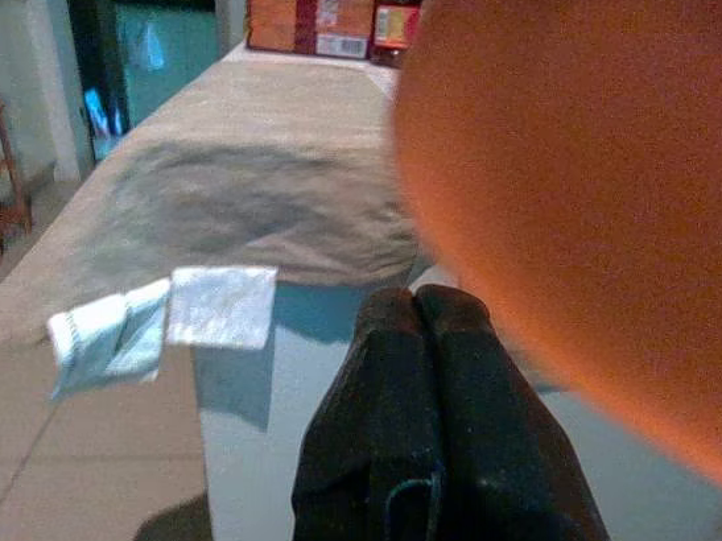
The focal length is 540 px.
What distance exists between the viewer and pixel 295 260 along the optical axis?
357mm

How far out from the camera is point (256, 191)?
331mm

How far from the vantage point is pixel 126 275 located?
0.322 metres

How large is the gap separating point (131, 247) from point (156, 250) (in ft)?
0.049

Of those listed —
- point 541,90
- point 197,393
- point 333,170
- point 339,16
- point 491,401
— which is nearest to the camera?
point 491,401

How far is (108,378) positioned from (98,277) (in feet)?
0.209

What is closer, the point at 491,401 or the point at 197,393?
the point at 491,401

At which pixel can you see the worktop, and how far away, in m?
(251, 147), 0.318 m

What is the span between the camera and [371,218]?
0.343 m

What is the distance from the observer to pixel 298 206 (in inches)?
13.29

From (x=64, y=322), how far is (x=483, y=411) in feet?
0.947

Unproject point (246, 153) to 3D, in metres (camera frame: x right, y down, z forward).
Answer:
(-0.068, -0.070, 0.319)

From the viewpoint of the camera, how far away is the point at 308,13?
2.250 ft

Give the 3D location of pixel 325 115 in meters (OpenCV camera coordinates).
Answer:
(-0.024, -0.103, 0.356)

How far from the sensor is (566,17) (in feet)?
0.524

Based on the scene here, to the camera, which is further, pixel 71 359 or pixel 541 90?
pixel 71 359

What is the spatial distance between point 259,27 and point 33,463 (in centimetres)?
88.9

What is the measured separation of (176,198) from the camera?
0.323 metres
